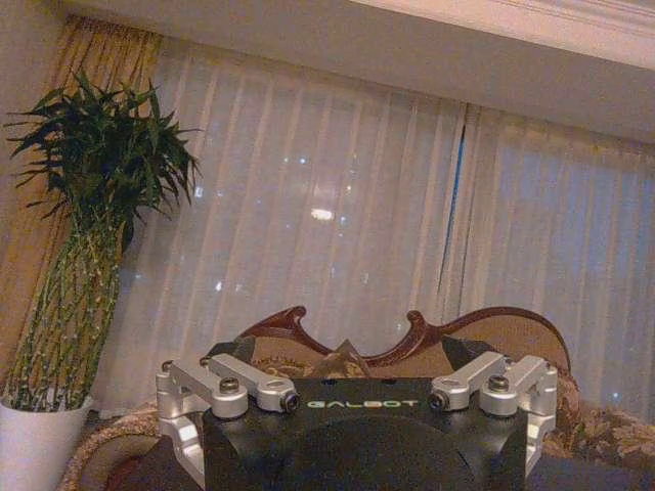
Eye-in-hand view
Q1. What's the depth of the surface at column 15, row 20 in this frame? Roughly is fine.
A1. 7 ft

Q2. Say whether the surface at column 585, row 91 is located less than 3 ft from the camera that shot this. (Y/N)
A2. N

Q3. More than 4 ft between the camera and the surface at column 143, row 337? (Y/N)
A3. Y

Q4. distance from camera to the surface at column 619, row 383? Roughly is fine.
A4. 9 ft

Q5. I'd like the distance from the camera to the surface at column 580, row 382. Roughly is fine.
A5. 9 ft

